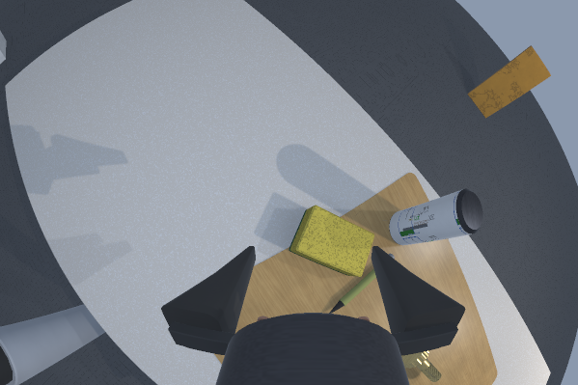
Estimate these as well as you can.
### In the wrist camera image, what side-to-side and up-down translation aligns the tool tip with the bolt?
164 mm to the right, 255 mm down

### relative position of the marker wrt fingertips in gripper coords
56 mm to the right, 134 mm down, 107 mm forward

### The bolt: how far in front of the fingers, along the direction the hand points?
About 40 mm

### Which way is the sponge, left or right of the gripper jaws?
Right

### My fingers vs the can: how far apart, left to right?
144 mm to the right

